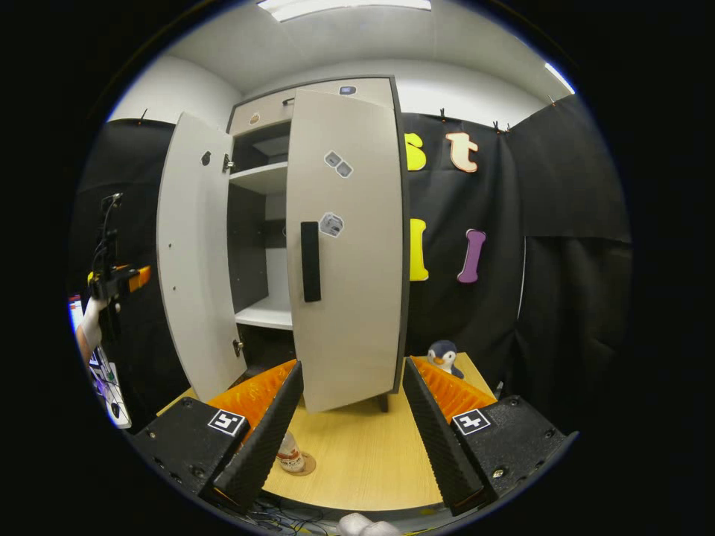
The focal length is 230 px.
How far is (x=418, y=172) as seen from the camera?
3.145ft

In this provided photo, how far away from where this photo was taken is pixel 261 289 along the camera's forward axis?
805 millimetres

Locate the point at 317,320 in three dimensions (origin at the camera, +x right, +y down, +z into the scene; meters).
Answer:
(-0.074, 0.110, 0.407)

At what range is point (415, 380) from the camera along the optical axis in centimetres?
11.3

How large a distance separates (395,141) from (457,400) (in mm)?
544

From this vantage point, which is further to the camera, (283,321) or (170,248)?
(283,321)

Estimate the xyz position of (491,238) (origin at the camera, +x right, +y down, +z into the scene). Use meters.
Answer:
(0.678, -0.184, 0.981)

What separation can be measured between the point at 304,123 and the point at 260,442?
527 millimetres

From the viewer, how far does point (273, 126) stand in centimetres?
49.8

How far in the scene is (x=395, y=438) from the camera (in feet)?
1.400

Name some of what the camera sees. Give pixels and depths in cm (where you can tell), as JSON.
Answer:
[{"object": "small clear bottle", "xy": [290, 452]}, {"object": "cabinet", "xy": [310, 97]}, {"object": "penguin toy", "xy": [444, 356], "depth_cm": 59.4}, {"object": "wooden table", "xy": [355, 461]}]

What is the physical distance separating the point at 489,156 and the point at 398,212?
972 millimetres

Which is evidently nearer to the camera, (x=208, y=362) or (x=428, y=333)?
(x=208, y=362)

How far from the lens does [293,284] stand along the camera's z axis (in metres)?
0.380

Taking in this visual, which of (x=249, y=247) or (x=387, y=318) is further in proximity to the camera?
(x=249, y=247)

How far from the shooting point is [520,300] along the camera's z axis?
0.993 m

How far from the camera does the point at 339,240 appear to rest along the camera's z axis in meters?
0.416

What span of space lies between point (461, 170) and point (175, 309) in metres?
1.287
